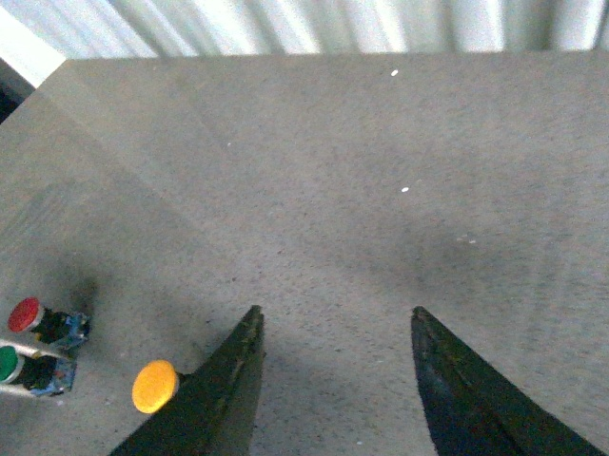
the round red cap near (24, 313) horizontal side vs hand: Left
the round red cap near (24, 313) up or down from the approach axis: Down
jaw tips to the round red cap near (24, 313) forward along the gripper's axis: 21.3 cm
